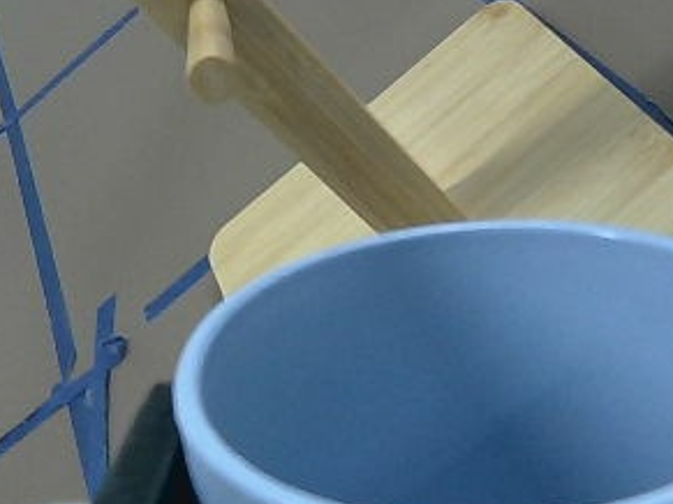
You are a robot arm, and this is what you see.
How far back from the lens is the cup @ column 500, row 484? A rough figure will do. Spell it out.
eighteen centimetres
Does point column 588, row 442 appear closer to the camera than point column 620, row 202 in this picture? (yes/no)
yes
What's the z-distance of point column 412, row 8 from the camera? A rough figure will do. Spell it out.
forty-seven centimetres
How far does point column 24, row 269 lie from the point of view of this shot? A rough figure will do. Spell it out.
fifty-four centimetres
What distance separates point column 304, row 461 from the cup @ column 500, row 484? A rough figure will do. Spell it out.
four centimetres
